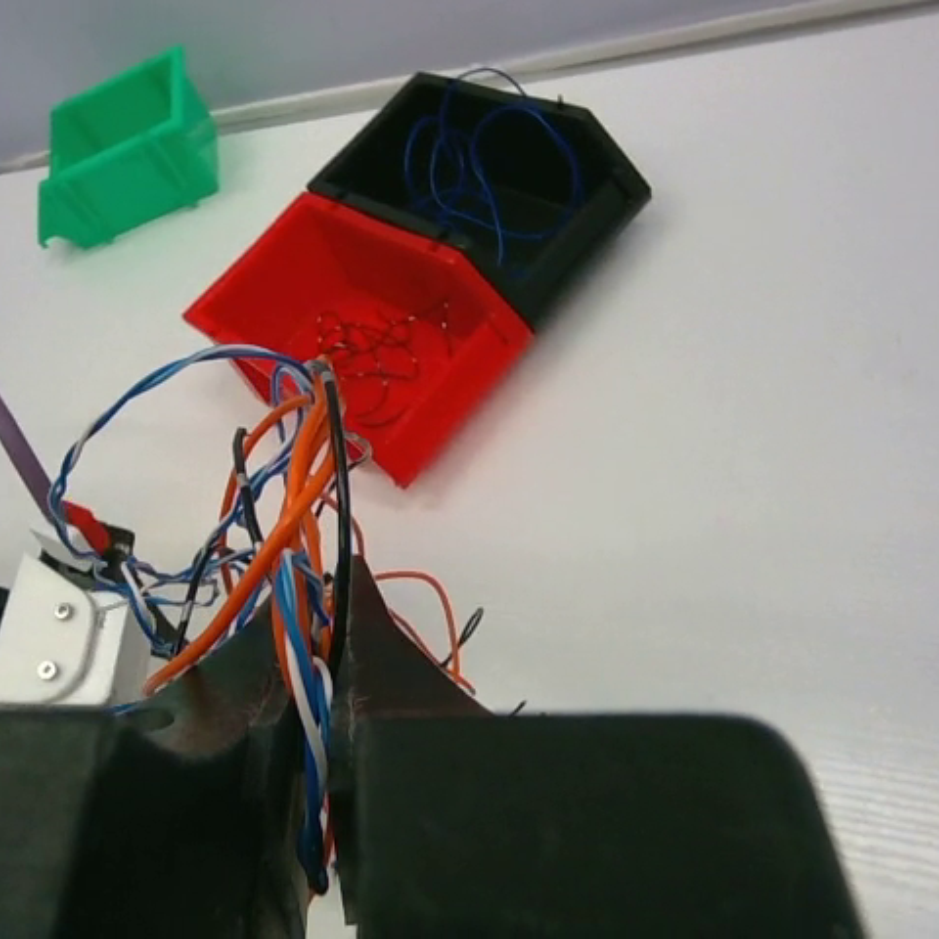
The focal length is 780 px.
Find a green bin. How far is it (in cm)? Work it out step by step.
Pixel: (134, 157)
Opposite edges: (40, 186), (207, 116)
Apparent size = √((207 - 40)² + (186 - 116)²) = 181 px
True size ≈ 15.5 cm
Depth = focal length × true size / apparent size = 780 × 15.5 / 181 = 66.8 cm
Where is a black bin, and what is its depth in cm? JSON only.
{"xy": [386, 175], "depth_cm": 52.4}
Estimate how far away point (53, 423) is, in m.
0.611
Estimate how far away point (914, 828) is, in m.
0.301
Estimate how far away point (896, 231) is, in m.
0.427
